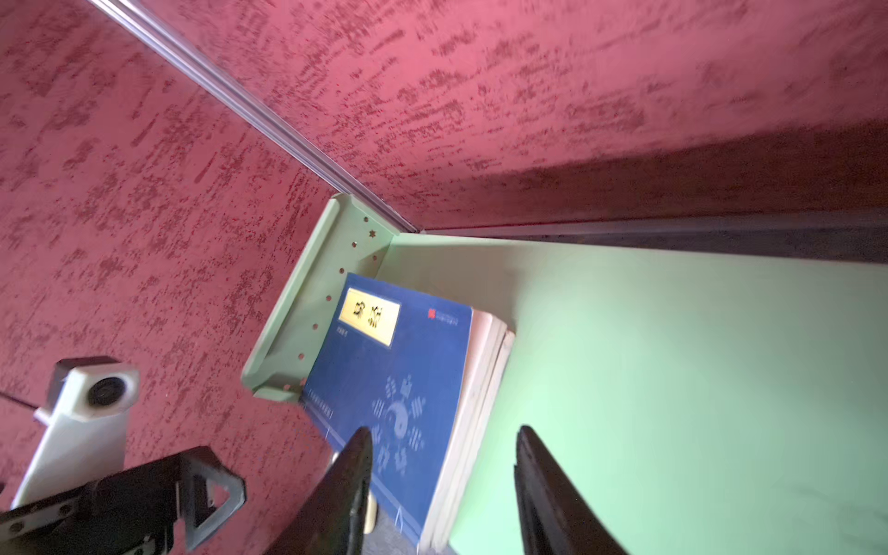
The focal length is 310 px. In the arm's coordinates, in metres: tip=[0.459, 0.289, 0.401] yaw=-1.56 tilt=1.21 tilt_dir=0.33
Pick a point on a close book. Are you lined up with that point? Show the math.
Close book: at (405, 376)
Where the gripper would land if it went straight down: (575, 479)
Offset right in the picture ≈ -0.092 m
Offset up in the picture ≈ 0.060 m
Picture right, in the arm's axes = (cos(yaw), sin(yaw)) = (cos(-1.56), sin(-1.56)) = (0.011, -1.000)
Picture up, in the arm's axes = (-sin(yaw), cos(yaw)) = (1.000, 0.011)
Move = offset right · picture right + offset up · picture up = -0.092 · (0.011, -1.000) + 0.060 · (1.000, 0.011) = (0.059, 0.093) m
Target = tip + move = (0.459, 0.289) + (0.059, 0.093) = (0.518, 0.382) m
Length of the move = √(0.059² + 0.093²) = 0.110 m
Lined up (within 0.02 m)? 0.110 ≥ 0.02, so no
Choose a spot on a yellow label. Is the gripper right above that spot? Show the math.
Yellow label: at (368, 313)
Where the gripper would land if it went straight down: (575, 479)
Offset right in the picture ≈ -0.140 m
Offset up in the picture ≈ 0.122 m
Picture right, in the arm's axes = (cos(yaw), sin(yaw)) = (cos(-1.56), sin(-1.56)) = (0.011, -1.000)
Picture up, in the arm's axes = (-sin(yaw), cos(yaw)) = (1.000, 0.011)
Move = offset right · picture right + offset up · picture up = -0.140 · (0.011, -1.000) + 0.122 · (1.000, 0.011) = (0.120, 0.141) m
Target = tip + move = (0.459, 0.289) + (0.120, 0.141) = (0.579, 0.430) m
Length of the move = √(0.120² + 0.141²) = 0.185 m
Lined up (within 0.02 m)? 0.185 ≥ 0.02, so no
